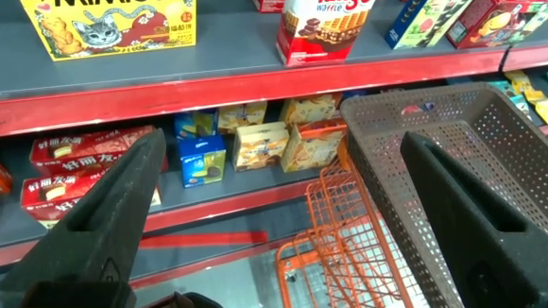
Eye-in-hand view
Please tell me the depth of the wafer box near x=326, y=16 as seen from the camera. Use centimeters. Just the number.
38

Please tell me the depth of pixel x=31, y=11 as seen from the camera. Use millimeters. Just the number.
300

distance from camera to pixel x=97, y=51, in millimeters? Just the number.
365

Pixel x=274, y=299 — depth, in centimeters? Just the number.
116

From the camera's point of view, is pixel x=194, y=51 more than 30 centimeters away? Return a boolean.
true

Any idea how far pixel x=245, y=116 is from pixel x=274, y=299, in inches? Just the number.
29

